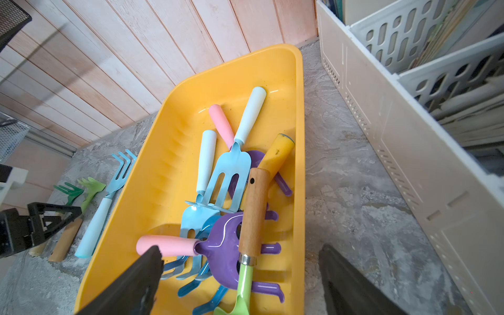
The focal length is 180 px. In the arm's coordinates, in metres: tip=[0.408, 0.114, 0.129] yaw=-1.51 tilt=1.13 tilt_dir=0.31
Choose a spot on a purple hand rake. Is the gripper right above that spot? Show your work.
Purple hand rake: pixel (220, 250)
Spot straight below the gripper: (294, 270)
Error right in the image ≈ -0.070 m
Error up in the image ≈ 0.017 m
Image right, in the arm's axes = (cos(yaw), sin(yaw)) = (cos(-1.51), sin(-1.51)) = (0.061, -0.998)
Image up, in the arm's axes = (-sin(yaw), cos(yaw)) = (0.998, 0.061)
Move = error right · image right + error up · image up = -0.070 · (0.061, -0.998) + 0.017 · (0.998, 0.061) = (0.013, 0.071) m
Target = tip + move = (0.408, 0.114) + (0.013, 0.071) = (0.421, 0.185) m
Length of the move = √(0.013² + 0.071²) = 0.072 m
Lined up (within 0.02 m)? 0.072 ≥ 0.02, so no
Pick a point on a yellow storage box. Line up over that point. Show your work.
Yellow storage box: pixel (300, 122)
Spot straight below the gripper: (294, 270)
Error right in the image ≈ 0.042 m
Error up in the image ≈ 0.108 m
Image right, in the arm's axes = (cos(yaw), sin(yaw)) = (cos(-1.51), sin(-1.51)) = (0.061, -0.998)
Image up, in the arm's axes = (-sin(yaw), cos(yaw)) = (0.998, 0.061)
Move = error right · image right + error up · image up = 0.042 · (0.061, -0.998) + 0.108 · (0.998, 0.061) = (0.110, -0.035) m
Target = tip + move = (0.408, 0.114) + (0.110, -0.035) = (0.518, 0.079) m
Length of the move = √(0.110² + (-0.035)²) = 0.115 m
Lined up to begin with (within 0.02 m)? 0.115 ≥ 0.02, so no
